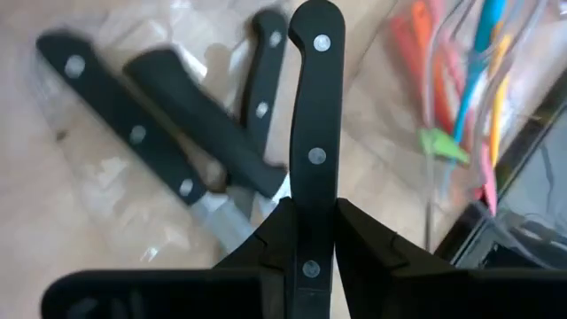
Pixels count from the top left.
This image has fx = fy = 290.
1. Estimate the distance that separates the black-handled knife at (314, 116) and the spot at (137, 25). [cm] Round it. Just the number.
11
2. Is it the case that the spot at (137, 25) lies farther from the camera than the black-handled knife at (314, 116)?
yes
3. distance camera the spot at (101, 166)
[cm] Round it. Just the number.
15
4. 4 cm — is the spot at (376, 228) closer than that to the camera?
no
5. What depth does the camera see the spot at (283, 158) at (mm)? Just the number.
202
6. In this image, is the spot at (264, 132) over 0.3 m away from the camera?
no
